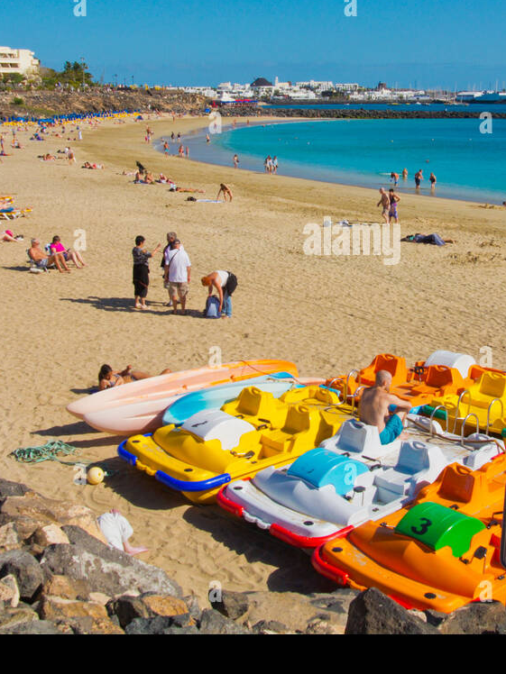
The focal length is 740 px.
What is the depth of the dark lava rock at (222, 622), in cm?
450.8
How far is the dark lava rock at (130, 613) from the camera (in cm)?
458.6
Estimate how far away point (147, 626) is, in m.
4.402
